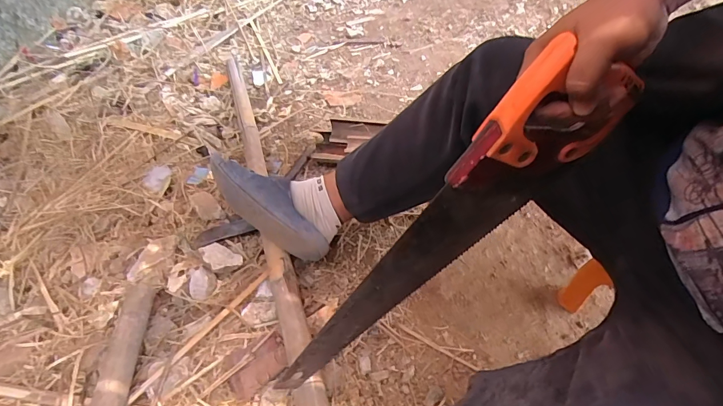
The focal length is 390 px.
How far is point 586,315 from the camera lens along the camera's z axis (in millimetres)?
674

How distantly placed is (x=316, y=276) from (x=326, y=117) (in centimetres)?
50.3

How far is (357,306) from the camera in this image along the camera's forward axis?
447 millimetres

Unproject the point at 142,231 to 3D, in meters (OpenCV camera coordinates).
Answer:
(-0.441, 0.057, 0.815)

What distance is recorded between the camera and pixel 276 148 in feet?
3.346

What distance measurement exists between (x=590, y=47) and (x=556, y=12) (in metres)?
1.605

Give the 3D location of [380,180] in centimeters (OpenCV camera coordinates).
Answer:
(3.0, -3.5, 62.1)

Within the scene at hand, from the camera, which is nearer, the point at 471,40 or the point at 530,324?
the point at 530,324

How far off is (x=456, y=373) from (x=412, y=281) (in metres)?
0.271

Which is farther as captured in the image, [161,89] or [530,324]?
[161,89]

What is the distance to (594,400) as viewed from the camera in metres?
0.220

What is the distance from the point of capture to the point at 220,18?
5.285 ft

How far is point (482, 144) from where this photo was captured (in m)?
0.332

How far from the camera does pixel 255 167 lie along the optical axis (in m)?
0.875

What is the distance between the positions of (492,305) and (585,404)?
49.9 cm

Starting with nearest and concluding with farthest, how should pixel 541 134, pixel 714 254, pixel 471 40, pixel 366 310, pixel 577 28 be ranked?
pixel 714 254 → pixel 577 28 → pixel 541 134 → pixel 366 310 → pixel 471 40

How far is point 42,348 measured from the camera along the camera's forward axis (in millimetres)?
663

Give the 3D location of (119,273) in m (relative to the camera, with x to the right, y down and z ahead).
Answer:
(-0.449, 0.131, 0.755)

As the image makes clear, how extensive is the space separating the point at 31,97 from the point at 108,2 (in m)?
0.833

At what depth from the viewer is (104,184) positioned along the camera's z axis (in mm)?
887

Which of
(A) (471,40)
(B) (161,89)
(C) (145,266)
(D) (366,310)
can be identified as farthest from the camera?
(A) (471,40)

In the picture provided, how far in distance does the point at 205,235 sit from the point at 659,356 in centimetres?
75.7

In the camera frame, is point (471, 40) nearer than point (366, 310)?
No
